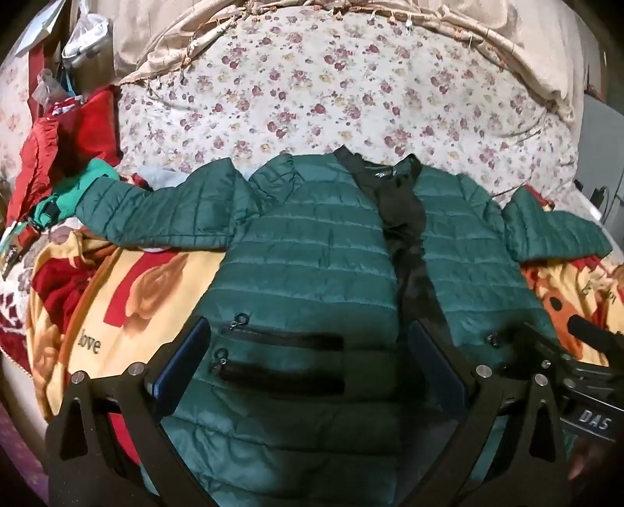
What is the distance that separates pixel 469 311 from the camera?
220mm

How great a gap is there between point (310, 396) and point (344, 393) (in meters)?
0.027

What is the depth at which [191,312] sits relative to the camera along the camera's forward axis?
22.5cm

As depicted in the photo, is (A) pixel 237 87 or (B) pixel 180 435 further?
(A) pixel 237 87

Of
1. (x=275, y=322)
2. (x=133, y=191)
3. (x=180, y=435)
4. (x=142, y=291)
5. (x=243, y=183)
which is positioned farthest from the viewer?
(x=133, y=191)

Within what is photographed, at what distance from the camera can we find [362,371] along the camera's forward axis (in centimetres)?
17.8

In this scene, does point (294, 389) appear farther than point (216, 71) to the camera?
No

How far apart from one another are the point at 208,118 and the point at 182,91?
0.448 ft

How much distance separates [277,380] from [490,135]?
71.8 cm

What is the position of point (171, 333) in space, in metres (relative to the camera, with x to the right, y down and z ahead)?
(-0.148, 0.084, 0.219)

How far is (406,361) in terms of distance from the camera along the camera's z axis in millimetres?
181

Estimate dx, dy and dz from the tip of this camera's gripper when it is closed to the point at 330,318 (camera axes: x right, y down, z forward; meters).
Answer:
(0.021, 0.025, 0.093)

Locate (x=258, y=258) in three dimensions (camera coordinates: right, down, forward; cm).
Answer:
(-6.1, 0.3, 28.7)

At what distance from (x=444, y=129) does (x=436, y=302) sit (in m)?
0.456

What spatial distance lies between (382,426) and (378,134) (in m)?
0.510

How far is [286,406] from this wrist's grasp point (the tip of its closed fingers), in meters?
0.085

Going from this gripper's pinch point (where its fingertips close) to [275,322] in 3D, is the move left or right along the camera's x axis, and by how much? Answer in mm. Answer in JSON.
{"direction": "left", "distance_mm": 32}

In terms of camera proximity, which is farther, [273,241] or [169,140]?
[169,140]

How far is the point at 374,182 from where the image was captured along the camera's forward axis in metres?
0.401

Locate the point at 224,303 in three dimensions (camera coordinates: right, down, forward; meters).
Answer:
(-0.086, 0.049, 0.232)

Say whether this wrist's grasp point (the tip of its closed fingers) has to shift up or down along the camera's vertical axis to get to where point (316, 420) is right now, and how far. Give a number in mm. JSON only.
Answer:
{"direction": "down", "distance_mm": 86}

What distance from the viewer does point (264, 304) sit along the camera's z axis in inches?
9.26

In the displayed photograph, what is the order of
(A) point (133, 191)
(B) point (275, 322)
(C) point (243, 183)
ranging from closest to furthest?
(B) point (275, 322) < (C) point (243, 183) < (A) point (133, 191)

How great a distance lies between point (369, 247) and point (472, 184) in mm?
289

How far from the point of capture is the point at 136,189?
40.3cm

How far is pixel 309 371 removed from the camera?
0.181m

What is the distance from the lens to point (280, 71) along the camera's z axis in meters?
0.436
